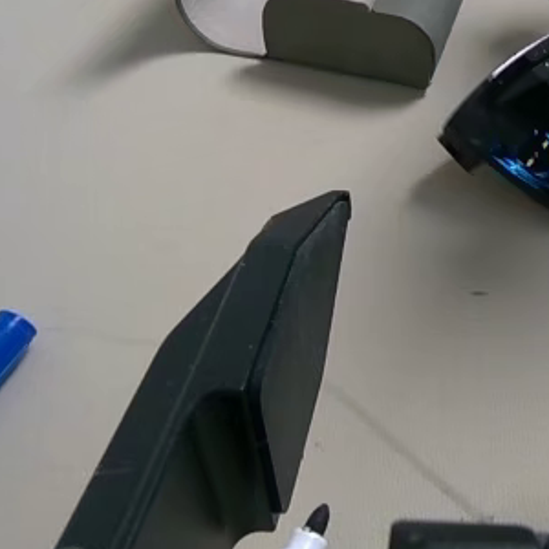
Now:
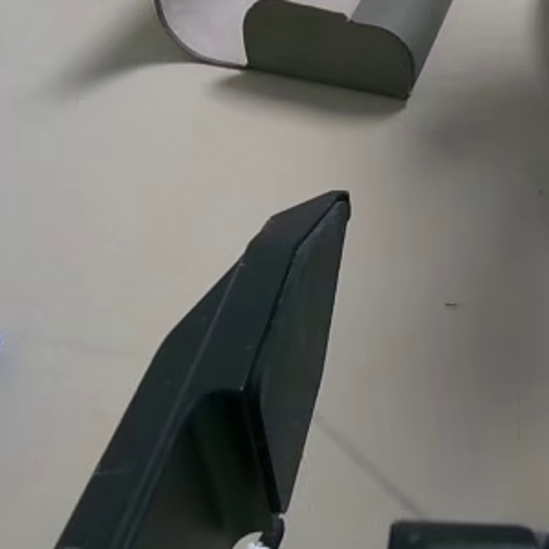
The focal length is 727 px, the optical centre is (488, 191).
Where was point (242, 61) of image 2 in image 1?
[260, 51]
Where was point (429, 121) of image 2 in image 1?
[448, 111]
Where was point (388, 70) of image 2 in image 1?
[408, 60]
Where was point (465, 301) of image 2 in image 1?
[493, 289]
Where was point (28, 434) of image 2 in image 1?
[68, 424]
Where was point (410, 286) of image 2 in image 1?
[438, 275]
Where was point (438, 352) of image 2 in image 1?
[468, 340]
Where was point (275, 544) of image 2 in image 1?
[321, 529]
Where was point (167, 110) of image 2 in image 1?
[187, 100]
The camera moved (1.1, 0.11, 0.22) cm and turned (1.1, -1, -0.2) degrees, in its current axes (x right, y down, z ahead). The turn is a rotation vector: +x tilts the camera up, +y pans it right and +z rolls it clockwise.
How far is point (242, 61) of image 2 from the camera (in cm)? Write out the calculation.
Same point in image 1: (260, 51)
Lens distortion: small
Corrected for the turn = (260, 51) rotated by (-1.1, 1, 0.2) degrees = (275, 65)
Shift in x = 275 - 242 = 33 px
Pixels from centre = 275 - 488 = -213 px
Depth = (focal length · move right - pixels from centre · move ahead) / shift = (727 · 1.1 - (-213) · 0.22) / 33 = (799.7 - (-46.86)) / 33 = 846.56 / 33 = 25.7 cm
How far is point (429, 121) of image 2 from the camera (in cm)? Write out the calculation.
Same point in image 1: (448, 111)
Lens distortion: small
Corrected for the turn = (448, 111) rotated by (-1.1, 1, 0.2) degrees = (461, 125)
Shift in x = 461 - 429 = 32 px
Pixels from centre = 461 - 488 = -27 px
Depth = (focal length · move right - pixels from centre · move ahead) / shift = (727 · 1.1 - (-27) · 0.22) / 32 = (799.7 - (-5.94)) / 32 = 805.64 / 32 = 25.2 cm
